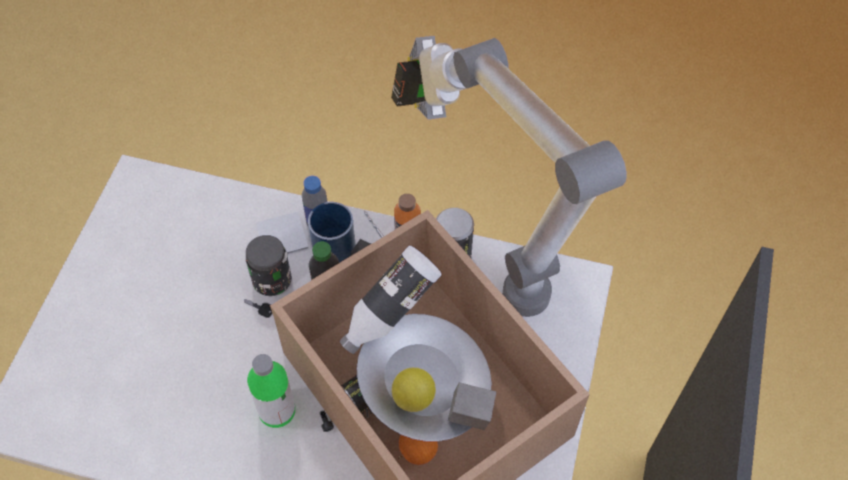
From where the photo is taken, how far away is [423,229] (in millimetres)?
1652

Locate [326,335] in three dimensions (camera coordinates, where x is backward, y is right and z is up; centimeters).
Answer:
(-170.4, -16.5, -16.2)

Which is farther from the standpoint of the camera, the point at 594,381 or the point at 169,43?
the point at 169,43

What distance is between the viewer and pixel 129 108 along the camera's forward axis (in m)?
3.028

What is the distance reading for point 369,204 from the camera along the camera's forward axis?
2.848m

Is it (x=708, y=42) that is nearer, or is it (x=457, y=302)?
(x=457, y=302)

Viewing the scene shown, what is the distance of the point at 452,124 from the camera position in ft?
9.844

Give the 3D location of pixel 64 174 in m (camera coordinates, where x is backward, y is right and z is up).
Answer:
(-2.899, -1.036, 0.189)

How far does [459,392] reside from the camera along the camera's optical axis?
1497 millimetres

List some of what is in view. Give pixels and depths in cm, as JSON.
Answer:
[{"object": "mug", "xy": [332, 226], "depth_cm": 181.5}, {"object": "ball", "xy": [413, 389], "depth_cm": 148.0}]

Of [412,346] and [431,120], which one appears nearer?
[412,346]

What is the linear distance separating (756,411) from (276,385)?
71.3cm

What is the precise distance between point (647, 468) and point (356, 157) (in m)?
1.200

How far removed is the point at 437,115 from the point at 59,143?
1.575m

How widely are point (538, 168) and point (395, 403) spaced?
1.508 m

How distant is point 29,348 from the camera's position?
1.693 metres

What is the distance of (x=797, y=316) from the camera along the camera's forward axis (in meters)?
2.665

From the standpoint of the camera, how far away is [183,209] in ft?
6.042
